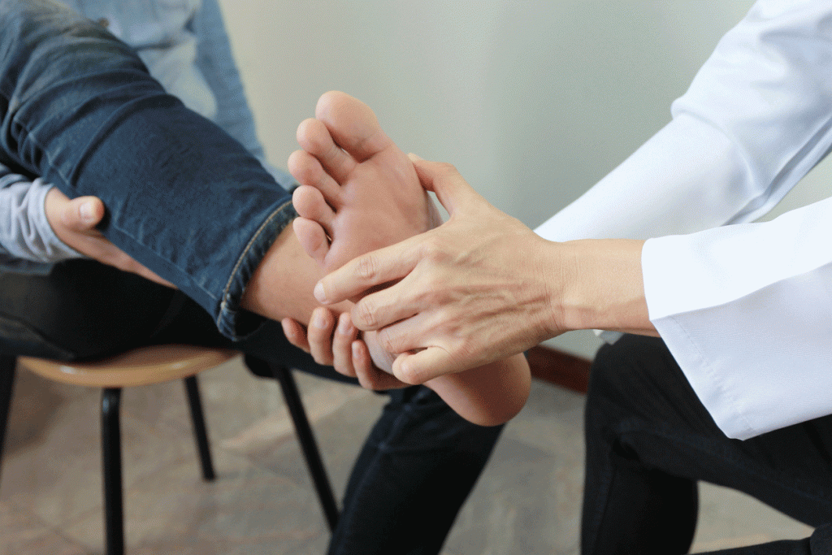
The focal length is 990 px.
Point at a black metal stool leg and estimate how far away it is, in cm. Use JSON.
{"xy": [304, 438], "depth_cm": 125.3}
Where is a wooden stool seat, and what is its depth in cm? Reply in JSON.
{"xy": [132, 366], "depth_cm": 103.3}
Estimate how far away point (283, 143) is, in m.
1.677
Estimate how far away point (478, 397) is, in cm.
86.0
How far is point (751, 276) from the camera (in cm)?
71.0
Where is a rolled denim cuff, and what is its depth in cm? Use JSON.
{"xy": [243, 275], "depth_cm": 83.3}
